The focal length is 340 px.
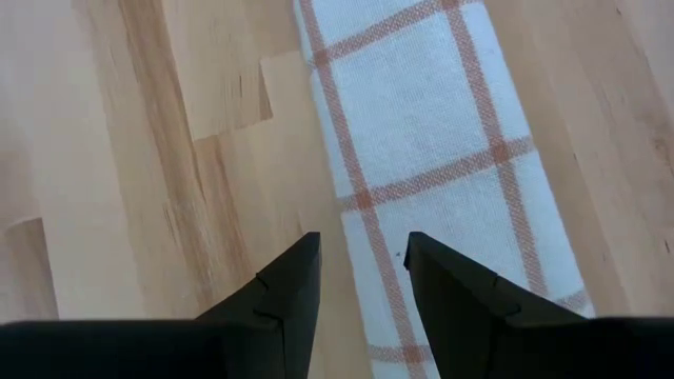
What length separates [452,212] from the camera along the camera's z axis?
141 millimetres

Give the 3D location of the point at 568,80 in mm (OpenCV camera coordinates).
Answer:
(111, -52, 161)

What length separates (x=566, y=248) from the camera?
13.9cm

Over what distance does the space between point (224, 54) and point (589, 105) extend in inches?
7.17

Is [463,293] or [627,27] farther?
[627,27]

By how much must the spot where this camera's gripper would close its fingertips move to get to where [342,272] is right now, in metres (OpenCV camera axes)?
(-0.007, 0.020, 0.053)

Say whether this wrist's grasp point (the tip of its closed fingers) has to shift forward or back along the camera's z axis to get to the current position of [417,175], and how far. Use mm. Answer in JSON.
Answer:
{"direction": "forward", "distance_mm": 34}

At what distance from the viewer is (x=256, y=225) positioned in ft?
0.56

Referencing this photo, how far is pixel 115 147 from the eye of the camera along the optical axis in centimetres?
18.1

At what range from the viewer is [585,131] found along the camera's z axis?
0.16 m

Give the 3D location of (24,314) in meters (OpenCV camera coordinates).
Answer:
(-0.163, 0.065, 0.178)

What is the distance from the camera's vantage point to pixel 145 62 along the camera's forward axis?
18.4 cm

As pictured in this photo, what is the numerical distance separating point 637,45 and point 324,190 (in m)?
0.16

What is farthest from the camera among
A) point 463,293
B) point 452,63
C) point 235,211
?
point 235,211

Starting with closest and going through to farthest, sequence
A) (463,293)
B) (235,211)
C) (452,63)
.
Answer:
(463,293) < (452,63) < (235,211)

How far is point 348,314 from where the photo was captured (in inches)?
6.32

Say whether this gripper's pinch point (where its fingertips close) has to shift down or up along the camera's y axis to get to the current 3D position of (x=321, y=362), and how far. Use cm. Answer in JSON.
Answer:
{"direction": "down", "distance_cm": 6.3}

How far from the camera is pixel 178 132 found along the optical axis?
17.8 centimetres

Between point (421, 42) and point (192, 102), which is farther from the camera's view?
point (192, 102)

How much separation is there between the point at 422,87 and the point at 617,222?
0.11m

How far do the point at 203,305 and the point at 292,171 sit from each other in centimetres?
8.0

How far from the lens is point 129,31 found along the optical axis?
0.19 meters

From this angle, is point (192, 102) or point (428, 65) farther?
point (192, 102)

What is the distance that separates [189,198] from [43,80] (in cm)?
11.1

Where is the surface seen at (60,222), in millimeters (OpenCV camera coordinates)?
(-147, 17, 181)

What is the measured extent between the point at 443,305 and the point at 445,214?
2.67 inches

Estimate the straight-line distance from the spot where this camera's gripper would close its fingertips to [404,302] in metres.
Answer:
0.05
